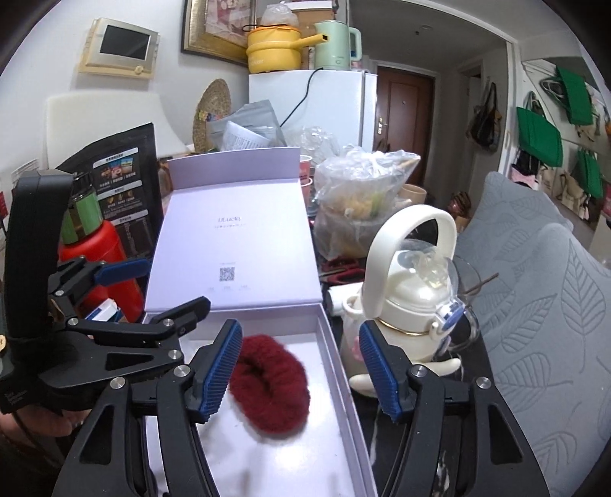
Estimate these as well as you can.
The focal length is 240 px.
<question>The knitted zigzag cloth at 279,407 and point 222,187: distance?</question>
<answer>Not visible</answer>
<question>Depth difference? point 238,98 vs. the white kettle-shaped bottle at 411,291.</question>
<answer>26.7 in</answer>
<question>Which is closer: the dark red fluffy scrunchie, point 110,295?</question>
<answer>The dark red fluffy scrunchie</answer>
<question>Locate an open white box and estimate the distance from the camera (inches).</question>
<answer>342,386, 7.6 in</answer>
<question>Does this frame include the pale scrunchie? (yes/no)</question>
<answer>No</answer>
